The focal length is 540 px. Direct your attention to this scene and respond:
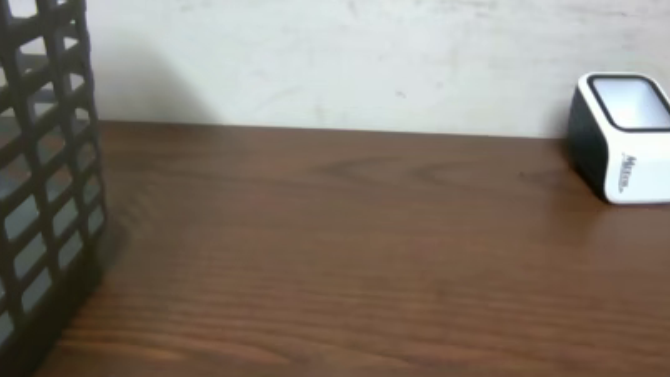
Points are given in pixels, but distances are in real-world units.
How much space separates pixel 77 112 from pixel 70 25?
66 millimetres

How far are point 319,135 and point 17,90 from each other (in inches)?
14.56

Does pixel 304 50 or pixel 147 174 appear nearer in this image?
pixel 147 174

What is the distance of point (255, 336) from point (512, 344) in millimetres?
162

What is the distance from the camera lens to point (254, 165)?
54.8cm

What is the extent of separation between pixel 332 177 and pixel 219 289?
18.2 centimetres

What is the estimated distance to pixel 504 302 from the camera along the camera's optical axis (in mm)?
364

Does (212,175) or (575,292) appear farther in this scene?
(212,175)

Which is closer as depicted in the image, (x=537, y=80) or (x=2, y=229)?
(x=2, y=229)

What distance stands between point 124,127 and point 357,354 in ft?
1.421

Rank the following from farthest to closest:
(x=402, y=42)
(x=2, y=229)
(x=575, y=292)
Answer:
(x=402, y=42)
(x=575, y=292)
(x=2, y=229)

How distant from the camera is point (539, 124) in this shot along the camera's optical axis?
604mm

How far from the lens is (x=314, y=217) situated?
18.28 inches

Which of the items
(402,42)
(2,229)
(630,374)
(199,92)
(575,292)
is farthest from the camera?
(199,92)

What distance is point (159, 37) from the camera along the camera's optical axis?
603 mm

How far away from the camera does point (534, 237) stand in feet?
1.413

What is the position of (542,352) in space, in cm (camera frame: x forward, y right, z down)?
(32.2, 13.0, 10.3)

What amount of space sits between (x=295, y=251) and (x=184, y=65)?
0.297 metres

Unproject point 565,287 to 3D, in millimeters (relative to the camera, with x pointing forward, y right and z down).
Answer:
(375, 167, 72)

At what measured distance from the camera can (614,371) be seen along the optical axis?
1.005 feet

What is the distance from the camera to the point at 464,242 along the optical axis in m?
0.428

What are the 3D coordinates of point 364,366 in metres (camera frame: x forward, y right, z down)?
(0.317, 0.018, 0.106)

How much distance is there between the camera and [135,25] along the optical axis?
0.599 meters
